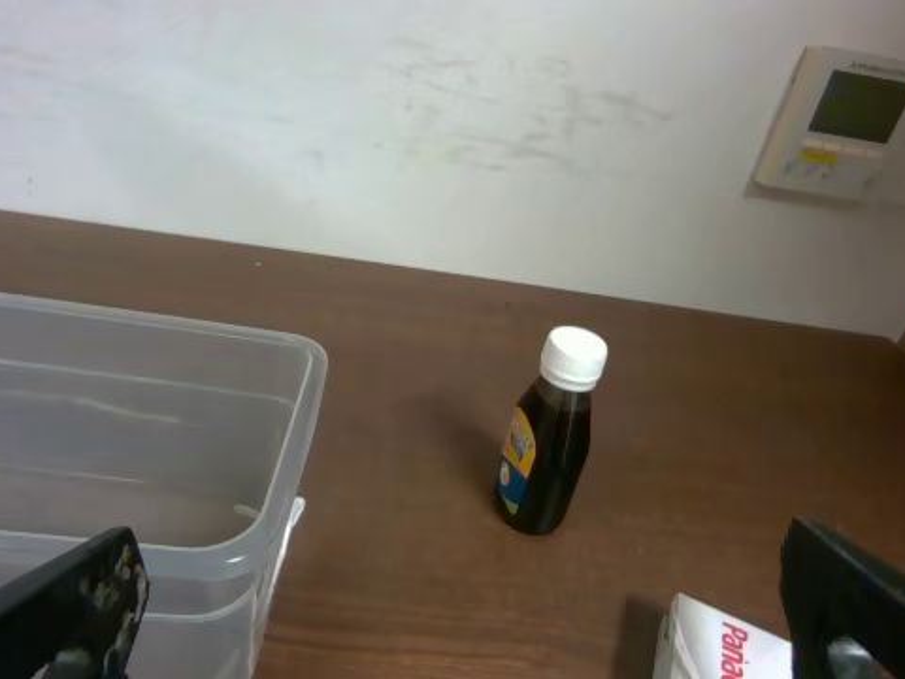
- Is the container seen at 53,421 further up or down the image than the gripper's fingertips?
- up
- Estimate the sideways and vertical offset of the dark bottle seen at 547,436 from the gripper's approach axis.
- right: 53 millimetres, down: 103 millimetres
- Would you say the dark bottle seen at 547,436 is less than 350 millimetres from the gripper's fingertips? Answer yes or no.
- yes
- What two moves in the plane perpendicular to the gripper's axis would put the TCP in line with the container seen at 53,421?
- left: 190 millimetres, down: 89 millimetres
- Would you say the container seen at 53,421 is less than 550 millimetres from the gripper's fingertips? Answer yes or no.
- yes
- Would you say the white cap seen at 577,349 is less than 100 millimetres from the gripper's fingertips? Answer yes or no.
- no
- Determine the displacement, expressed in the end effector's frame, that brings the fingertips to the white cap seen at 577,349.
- right: 65 millimetres, down: 56 millimetres, forward: 194 millimetres
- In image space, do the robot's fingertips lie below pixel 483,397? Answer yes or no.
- yes
